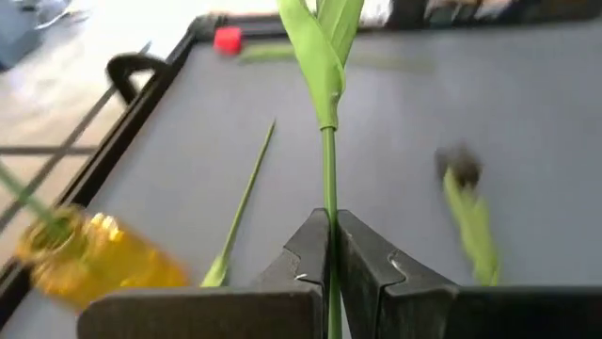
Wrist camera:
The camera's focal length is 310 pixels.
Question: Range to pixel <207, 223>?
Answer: 11.4 inches from the camera.

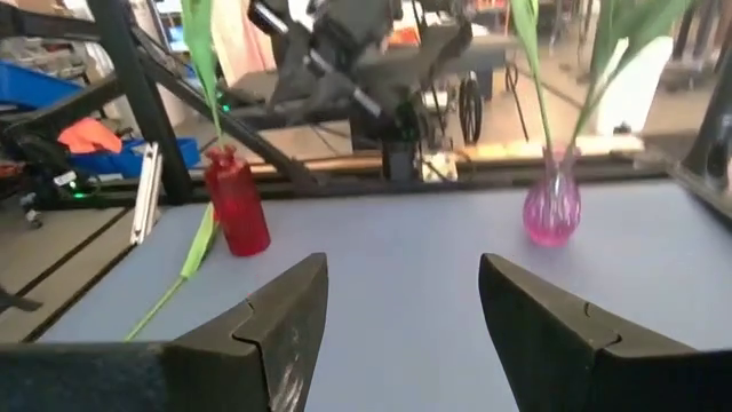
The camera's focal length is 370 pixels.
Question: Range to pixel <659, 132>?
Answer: 104.9 inches from the camera.

